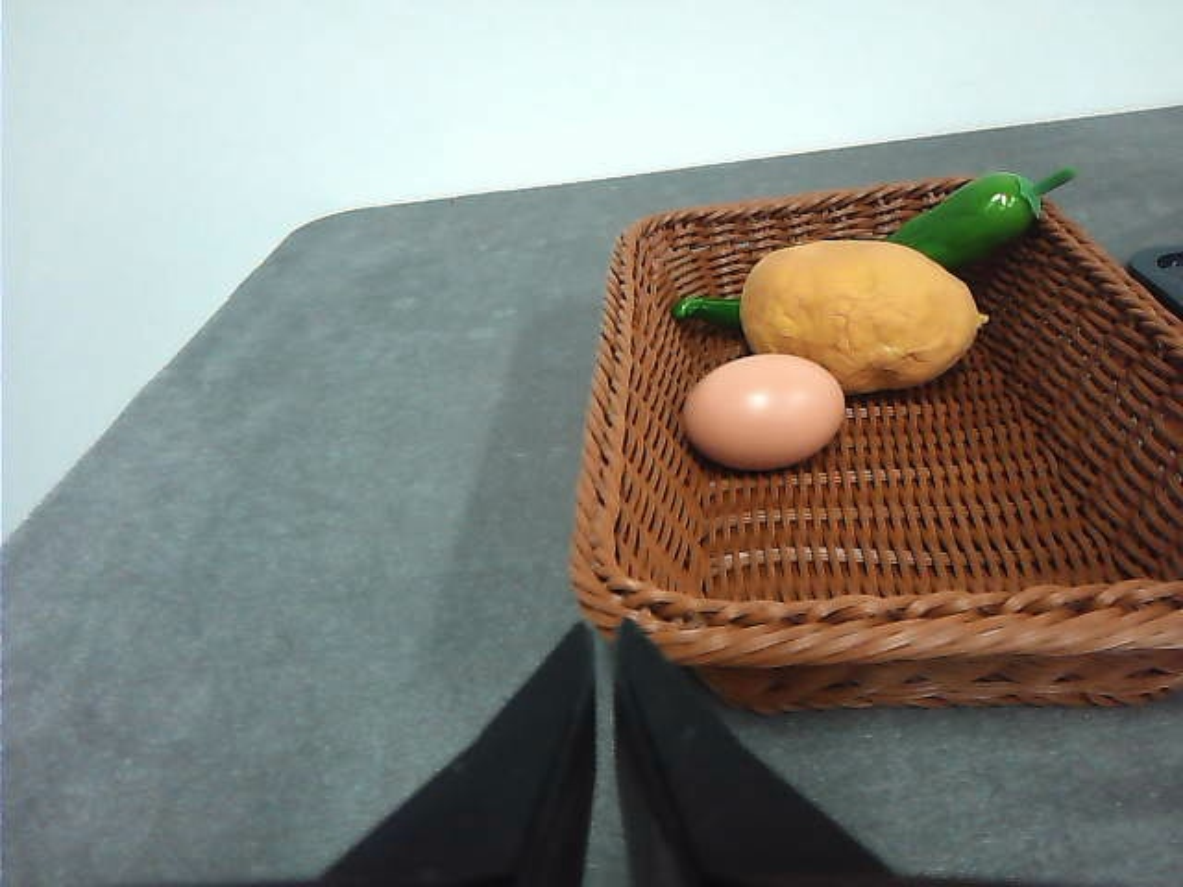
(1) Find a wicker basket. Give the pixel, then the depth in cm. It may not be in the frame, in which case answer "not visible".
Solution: column 647, row 536, 25.5 centimetres
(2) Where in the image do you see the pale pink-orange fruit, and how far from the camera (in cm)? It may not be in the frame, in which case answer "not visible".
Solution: column 762, row 409, 30.1 centimetres
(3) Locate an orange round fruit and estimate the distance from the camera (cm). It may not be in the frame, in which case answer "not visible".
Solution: column 864, row 311, 32.1 centimetres
